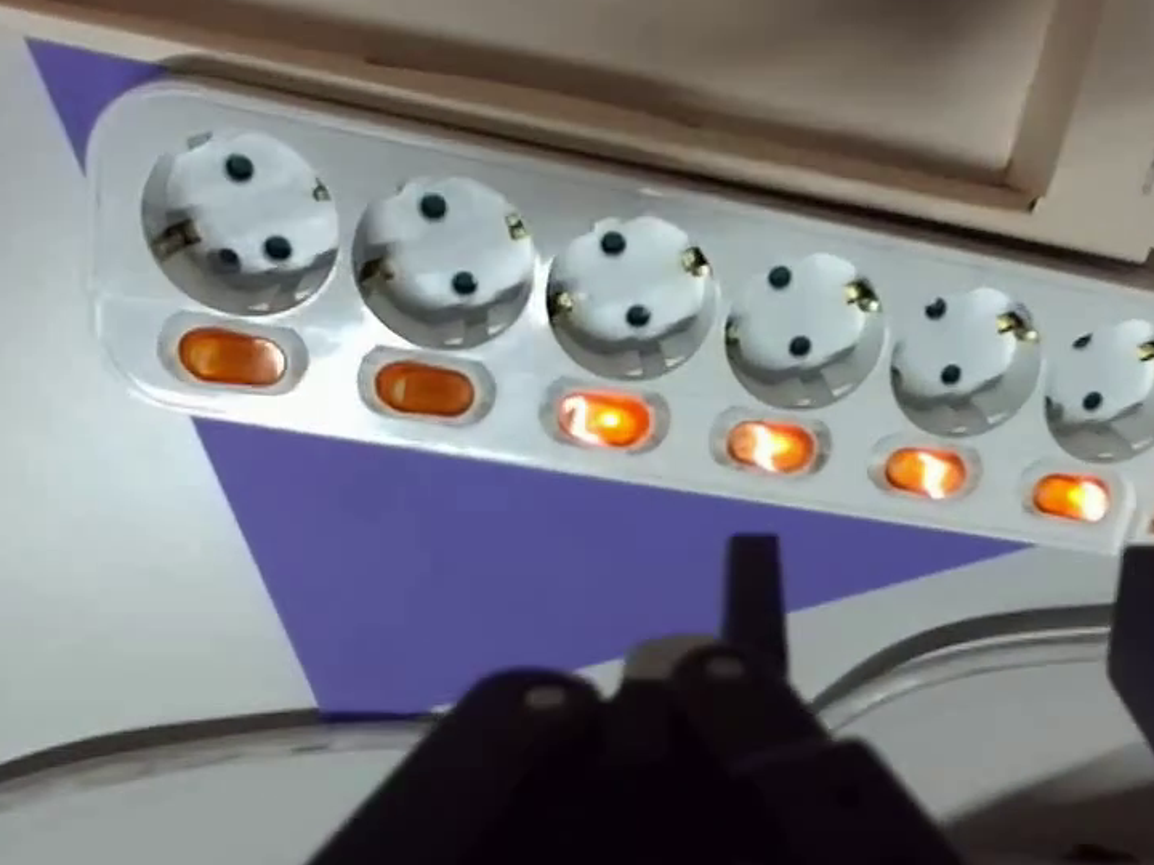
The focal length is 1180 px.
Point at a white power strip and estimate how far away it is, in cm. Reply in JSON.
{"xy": [664, 333], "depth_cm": 29.1}
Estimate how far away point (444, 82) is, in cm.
26.6
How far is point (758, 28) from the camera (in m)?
0.285
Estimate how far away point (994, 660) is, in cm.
36.9
